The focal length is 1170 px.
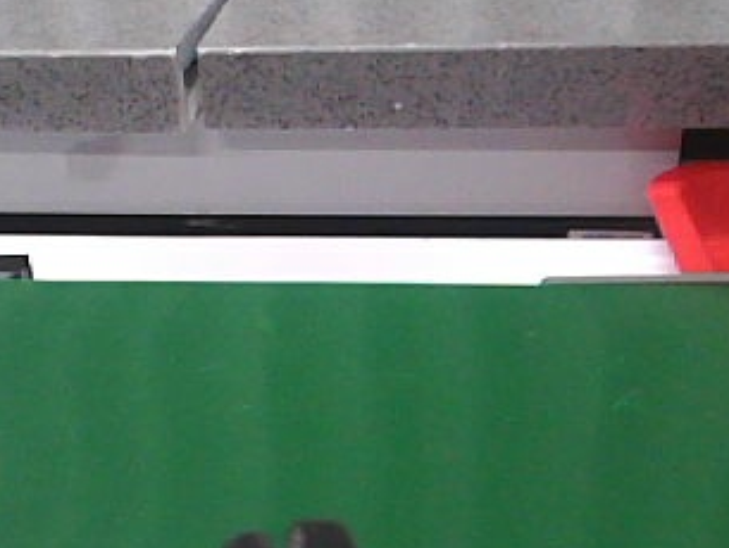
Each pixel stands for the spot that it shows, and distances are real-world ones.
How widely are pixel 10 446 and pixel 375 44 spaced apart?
0.915 ft

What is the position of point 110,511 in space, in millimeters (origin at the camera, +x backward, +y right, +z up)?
(-285, -63, -59)

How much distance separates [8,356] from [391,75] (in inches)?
9.50

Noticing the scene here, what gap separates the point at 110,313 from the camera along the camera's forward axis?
0.36 m

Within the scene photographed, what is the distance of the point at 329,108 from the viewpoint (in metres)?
0.53

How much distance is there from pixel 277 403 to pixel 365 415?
0.03 m

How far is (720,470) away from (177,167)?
1.112ft

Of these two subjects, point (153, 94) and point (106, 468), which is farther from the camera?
point (153, 94)

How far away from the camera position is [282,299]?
14.62 inches

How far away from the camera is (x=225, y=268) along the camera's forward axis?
0.55 m

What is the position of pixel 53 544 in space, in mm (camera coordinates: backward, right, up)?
(-274, -74, -64)

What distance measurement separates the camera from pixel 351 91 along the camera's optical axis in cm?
52.7

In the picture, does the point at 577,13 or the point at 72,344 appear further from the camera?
the point at 577,13

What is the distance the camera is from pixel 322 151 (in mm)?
557

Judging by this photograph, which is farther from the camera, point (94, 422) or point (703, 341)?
point (703, 341)

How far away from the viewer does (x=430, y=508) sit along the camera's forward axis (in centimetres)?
28.4

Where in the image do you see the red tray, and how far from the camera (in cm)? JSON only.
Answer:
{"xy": [711, 210], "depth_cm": 54.8}

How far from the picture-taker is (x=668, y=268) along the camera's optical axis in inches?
21.12
